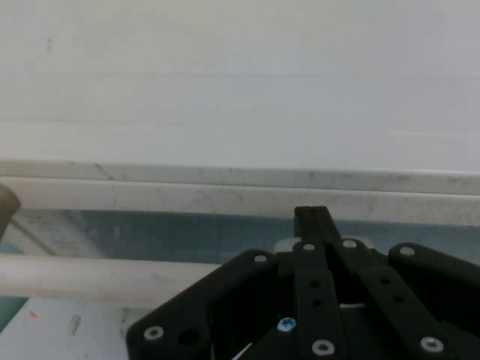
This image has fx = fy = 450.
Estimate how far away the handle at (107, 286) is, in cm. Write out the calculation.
True size ≈ 1.9 cm
Edge pixels: (107, 303), (109, 259)
Size in pixels = √((109 - 107)² + (303 - 259)²) = 44 px
Distance from the camera = focal length × true size / size in pixels = 450 × 1.9 / 44 = 19.4 cm
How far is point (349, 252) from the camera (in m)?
0.146
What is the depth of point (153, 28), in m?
0.243
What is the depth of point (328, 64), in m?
0.226
